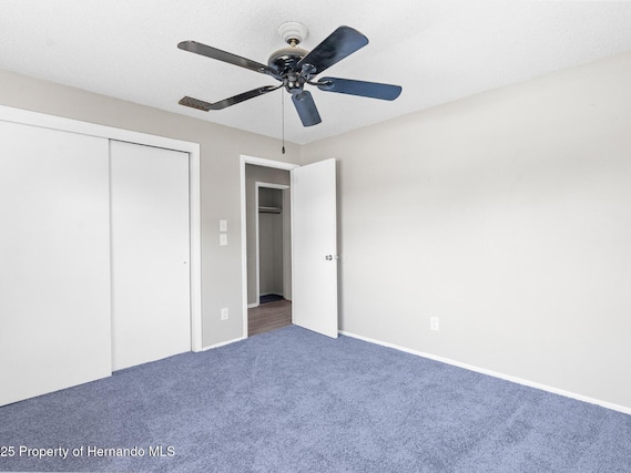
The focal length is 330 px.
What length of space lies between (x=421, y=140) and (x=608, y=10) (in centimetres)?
152

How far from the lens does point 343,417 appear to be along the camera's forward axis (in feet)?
6.84

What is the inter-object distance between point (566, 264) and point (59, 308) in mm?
3788

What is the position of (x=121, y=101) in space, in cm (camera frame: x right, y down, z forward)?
(-167, -117, 288)

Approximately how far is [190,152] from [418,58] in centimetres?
228

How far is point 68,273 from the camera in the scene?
2.62m

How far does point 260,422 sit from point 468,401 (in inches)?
56.0

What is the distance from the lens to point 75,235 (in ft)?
8.71

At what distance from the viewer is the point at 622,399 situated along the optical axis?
2.04 m

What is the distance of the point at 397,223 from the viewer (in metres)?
3.24

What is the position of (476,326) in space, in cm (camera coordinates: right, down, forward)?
(137, 76, 270)

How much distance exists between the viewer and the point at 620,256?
204 cm

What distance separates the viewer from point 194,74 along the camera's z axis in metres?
2.41

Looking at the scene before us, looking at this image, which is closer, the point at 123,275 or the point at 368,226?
the point at 123,275

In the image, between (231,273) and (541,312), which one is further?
(231,273)

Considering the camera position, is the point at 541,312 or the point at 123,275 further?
the point at 123,275

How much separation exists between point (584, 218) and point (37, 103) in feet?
13.2

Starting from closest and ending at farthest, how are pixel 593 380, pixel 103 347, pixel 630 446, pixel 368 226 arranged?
pixel 630 446
pixel 593 380
pixel 103 347
pixel 368 226

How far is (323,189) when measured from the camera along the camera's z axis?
374 cm

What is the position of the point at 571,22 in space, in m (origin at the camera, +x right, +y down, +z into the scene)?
(1.42, -1.18, 1.74)

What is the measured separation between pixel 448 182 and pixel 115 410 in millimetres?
3093

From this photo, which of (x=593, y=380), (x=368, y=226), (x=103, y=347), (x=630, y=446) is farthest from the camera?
(x=368, y=226)

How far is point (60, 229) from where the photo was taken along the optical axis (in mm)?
2588
